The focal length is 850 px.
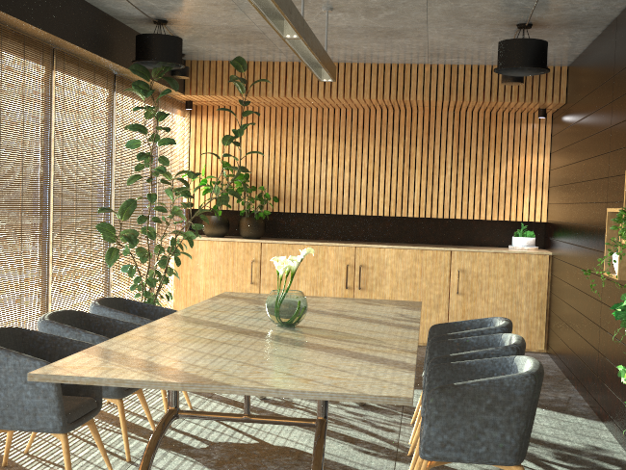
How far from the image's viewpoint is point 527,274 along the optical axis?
35.1ft

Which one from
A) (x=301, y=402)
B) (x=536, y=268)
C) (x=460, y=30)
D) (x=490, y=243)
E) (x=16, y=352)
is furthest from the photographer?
(x=490, y=243)

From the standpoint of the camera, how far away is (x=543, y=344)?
10.7 m

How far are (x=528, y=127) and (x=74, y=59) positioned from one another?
19.7ft

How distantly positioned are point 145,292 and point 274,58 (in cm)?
322

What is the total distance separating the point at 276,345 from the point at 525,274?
20.8 ft

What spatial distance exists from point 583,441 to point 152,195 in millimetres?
4829

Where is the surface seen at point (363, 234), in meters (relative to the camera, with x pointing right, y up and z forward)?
(0.70, 0.01, 11.78)

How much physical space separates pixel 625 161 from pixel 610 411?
6.71ft

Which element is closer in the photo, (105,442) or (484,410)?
(484,410)

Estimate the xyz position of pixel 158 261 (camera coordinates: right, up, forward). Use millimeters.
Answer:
(-1704, -293, 9437)

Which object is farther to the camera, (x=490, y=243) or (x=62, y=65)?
(x=490, y=243)

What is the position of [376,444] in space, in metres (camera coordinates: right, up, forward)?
(0.47, -1.56, 6.33)

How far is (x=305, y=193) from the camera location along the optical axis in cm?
1167

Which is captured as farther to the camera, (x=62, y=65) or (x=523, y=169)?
(x=523, y=169)

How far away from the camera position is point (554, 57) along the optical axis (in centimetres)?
951

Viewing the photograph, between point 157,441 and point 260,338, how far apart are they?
1074mm

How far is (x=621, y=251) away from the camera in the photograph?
5.48m

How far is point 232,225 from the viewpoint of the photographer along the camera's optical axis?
1203 centimetres

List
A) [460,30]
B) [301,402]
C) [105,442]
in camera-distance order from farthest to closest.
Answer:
[460,30] > [301,402] > [105,442]

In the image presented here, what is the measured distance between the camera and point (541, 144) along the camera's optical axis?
11.2m

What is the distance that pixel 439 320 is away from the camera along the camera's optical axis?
35.7ft

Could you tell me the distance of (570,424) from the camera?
23.4ft
